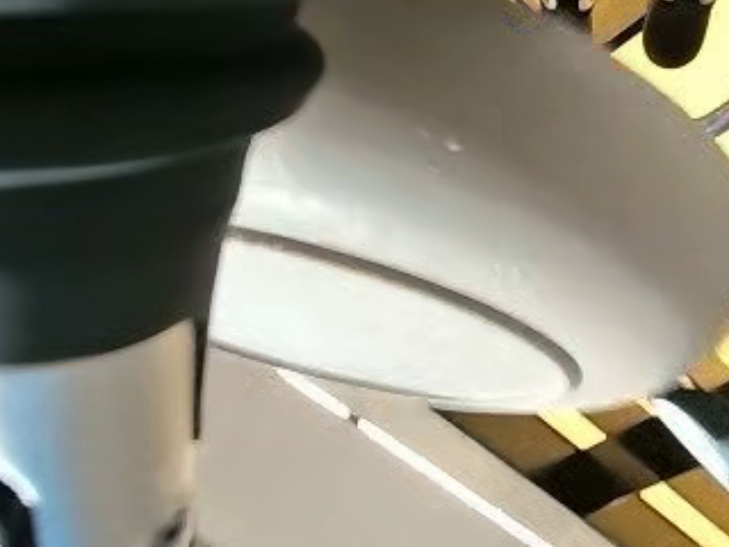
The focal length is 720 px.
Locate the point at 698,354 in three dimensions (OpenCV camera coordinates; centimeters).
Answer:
(7.1, 1.7, 14.5)

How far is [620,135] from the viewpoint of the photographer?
0.117 m

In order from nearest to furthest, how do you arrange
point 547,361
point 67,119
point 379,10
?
point 67,119 < point 379,10 < point 547,361

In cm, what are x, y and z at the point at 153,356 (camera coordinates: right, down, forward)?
(-2.0, 0.8, 7.2)

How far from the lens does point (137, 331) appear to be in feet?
0.227

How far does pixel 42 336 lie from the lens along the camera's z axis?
66mm

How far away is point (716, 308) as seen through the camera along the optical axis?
0.137 metres

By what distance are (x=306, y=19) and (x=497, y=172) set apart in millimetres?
36

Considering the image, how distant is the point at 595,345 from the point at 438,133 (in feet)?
0.185

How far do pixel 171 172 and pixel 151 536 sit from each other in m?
0.043

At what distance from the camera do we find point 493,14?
11.0cm

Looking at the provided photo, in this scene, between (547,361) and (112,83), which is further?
(547,361)

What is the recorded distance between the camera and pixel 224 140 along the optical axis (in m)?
0.063

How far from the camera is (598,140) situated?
11.5cm

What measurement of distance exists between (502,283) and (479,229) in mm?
13

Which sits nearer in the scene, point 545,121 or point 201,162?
point 201,162

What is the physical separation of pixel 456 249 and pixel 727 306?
0.065 meters

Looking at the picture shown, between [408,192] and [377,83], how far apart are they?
0.017 m

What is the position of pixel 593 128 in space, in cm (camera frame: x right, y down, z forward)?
(3.8, -2.4, 11.5)

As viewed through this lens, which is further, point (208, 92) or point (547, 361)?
point (547, 361)

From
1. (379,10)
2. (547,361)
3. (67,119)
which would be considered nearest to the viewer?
(67,119)

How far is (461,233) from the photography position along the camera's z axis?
114mm

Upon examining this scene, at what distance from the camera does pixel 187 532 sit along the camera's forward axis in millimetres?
91
